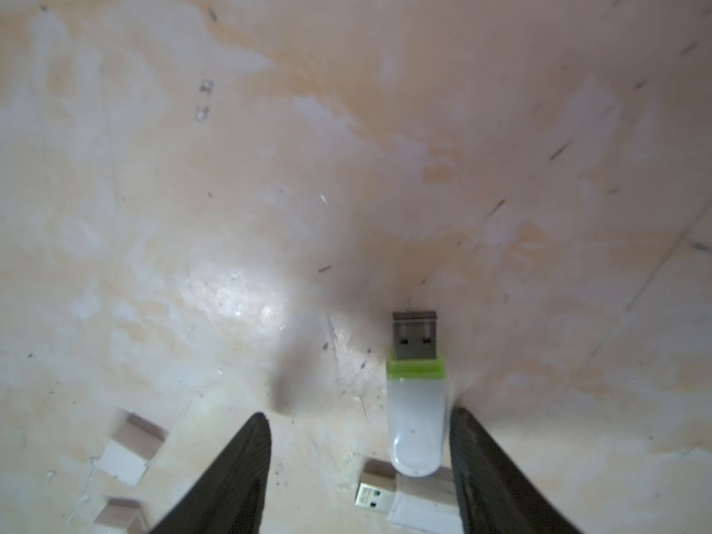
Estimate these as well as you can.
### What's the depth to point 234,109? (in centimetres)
6.9 centimetres

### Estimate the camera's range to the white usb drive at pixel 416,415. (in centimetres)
9.1 centimetres

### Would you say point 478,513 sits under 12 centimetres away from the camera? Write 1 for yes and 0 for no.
1

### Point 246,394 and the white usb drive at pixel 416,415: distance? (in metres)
0.056 metres

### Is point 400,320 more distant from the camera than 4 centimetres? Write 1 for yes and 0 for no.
1

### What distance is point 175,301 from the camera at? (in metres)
0.091 metres

